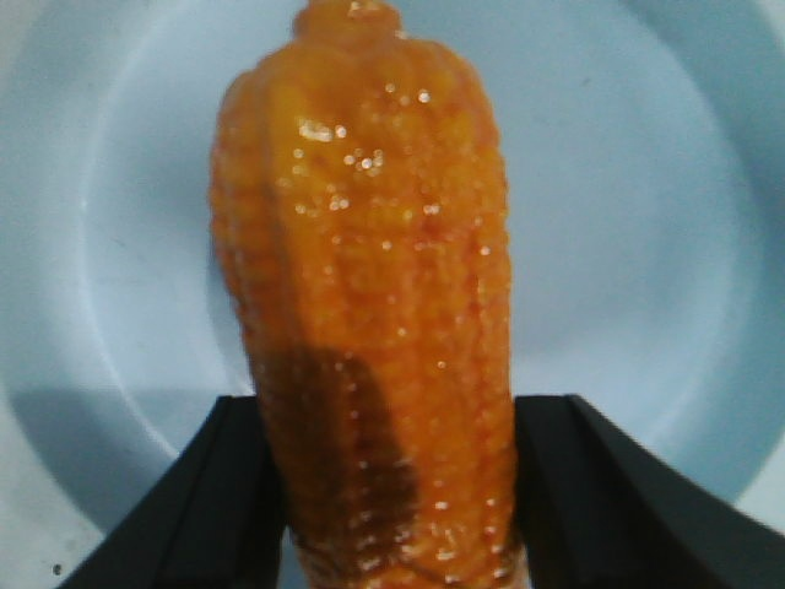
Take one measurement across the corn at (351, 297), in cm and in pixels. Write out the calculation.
True span ≈ 4.0 cm
Endpoints: (237, 303), (511, 290)
Span in pixels = sqrt((511 - 237)^2 + (303 - 290)^2) = 274 px
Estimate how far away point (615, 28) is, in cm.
13.2
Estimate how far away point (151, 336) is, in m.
0.145
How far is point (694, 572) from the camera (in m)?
0.068
